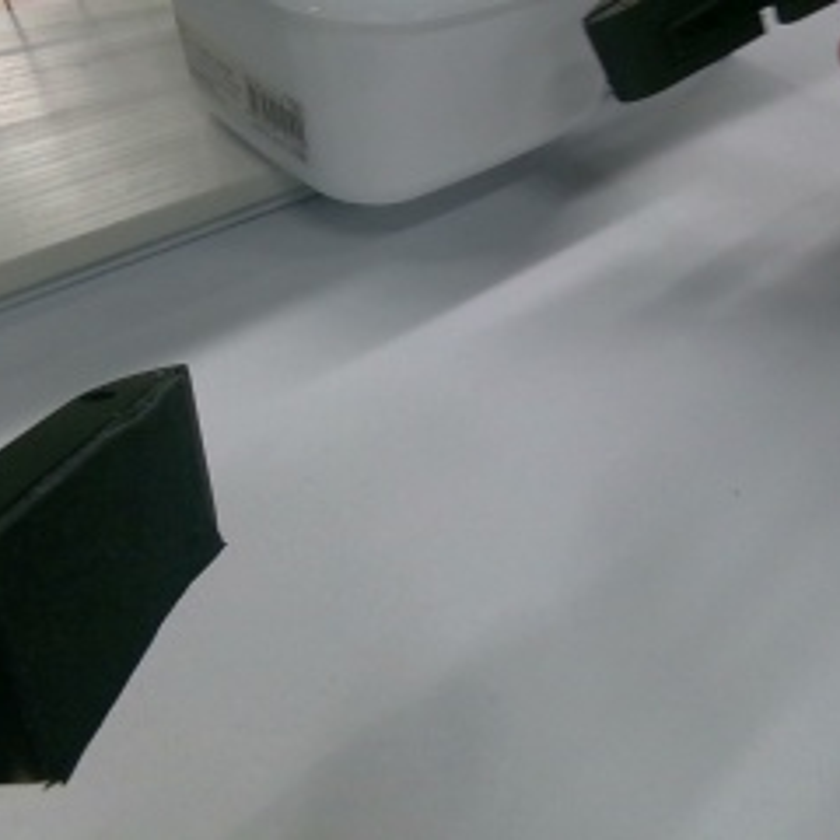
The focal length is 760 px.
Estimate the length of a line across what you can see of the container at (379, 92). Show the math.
Real span ≈ 12.4 cm
Opposite edges: (208, 103), (603, 103)
Span in pixels = 603 - 208 = 395 px
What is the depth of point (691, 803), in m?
0.138
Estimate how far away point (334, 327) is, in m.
0.213
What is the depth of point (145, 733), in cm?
13.7
